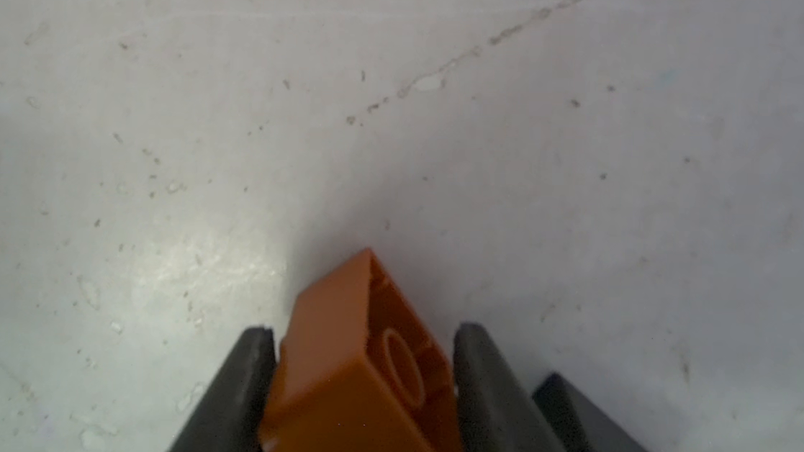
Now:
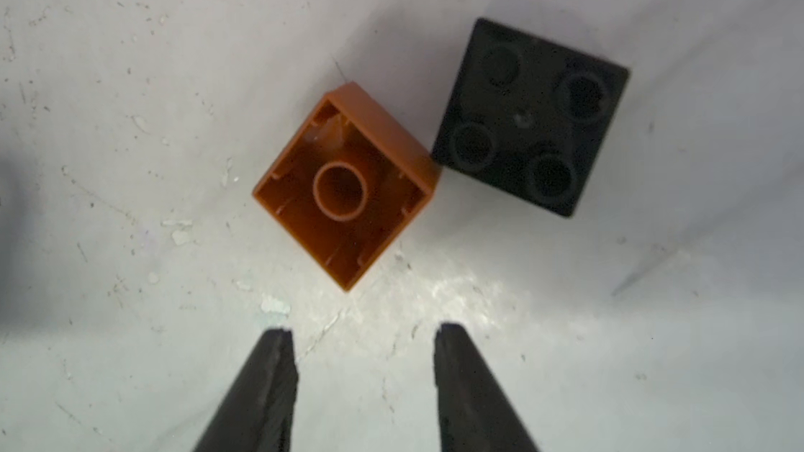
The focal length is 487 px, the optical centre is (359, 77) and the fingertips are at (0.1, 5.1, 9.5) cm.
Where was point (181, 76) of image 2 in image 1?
[171, 264]
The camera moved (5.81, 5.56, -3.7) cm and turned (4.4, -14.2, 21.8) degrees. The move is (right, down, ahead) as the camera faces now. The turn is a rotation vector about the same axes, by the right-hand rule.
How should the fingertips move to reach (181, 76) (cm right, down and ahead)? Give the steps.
Same point in image 1: (171, 264)
Lens distortion: small
Corrected for the turn = (171, 264) rotated by (-4.4, 14.2, -21.8) degrees = (380, 333)
Disparity in y = 333 - 76 = 257 px
Pixels from centre = 333 - 77 = 256 px
Depth = (focal length * move down - pixels from centre * move ahead) / disparity = (487 * 5.56 - 256 * (-3.7)) / 257 = (2707.72 - (-947.2)) / 257 = 3654.92 / 257 = 14.2 cm
Right of the camera = (x - centre x) * depth / focal length = (181 - 359) * 14.2 / 487 = -5.2 cm
Down from the camera = (y - centre y) * depth / focal length = (76 - 77) * 14.2 / 487 = 0.0 cm
Offset = (right, down, depth) - fingertips = (-5.2, 0.0, 14.2) - (0.1, 5.1, 9.5) = (-5.3, -5.1, 4.7) cm
Is that point where the fingertips would close? no
